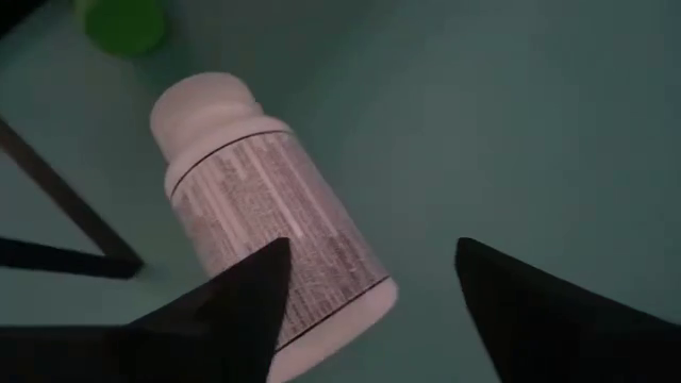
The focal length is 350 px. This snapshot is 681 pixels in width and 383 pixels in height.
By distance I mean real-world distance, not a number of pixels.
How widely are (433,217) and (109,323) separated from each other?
0.18 m

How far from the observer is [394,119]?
20.9 centimetres

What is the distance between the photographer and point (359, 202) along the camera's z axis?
195 millimetres

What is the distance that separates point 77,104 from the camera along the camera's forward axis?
22.4 centimetres

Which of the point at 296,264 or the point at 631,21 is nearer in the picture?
the point at 296,264

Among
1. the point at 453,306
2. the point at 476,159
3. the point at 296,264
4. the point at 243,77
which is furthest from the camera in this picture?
the point at 243,77

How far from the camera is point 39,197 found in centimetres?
20.7

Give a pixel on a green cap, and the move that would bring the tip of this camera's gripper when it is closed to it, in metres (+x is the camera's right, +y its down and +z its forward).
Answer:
(121, 25), offset (-0.143, -0.121, 0.095)

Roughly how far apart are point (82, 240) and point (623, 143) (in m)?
0.32

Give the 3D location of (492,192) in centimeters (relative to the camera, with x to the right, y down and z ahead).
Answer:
(8.3, -0.1, 19.3)

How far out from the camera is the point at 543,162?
0.643 ft

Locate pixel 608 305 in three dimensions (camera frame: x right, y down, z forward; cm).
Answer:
(4.9, 2.1, 6.3)

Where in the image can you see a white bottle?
[279, 202]

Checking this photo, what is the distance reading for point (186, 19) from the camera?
23.9 centimetres

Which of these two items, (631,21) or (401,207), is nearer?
(401,207)

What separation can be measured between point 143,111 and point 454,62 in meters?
0.20

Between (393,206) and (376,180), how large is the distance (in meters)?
0.02

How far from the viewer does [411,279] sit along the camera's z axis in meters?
0.18

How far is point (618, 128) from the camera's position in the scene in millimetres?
199
